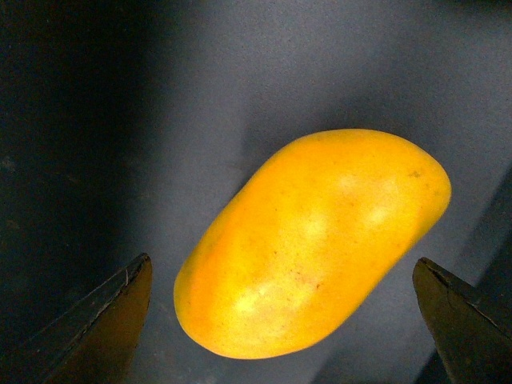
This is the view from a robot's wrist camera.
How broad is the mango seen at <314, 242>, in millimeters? Approximately 57 millimeters.
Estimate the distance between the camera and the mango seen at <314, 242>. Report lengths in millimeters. 96 millimeters from the camera.
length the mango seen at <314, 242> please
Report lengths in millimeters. Around 102 millimeters, longest side.
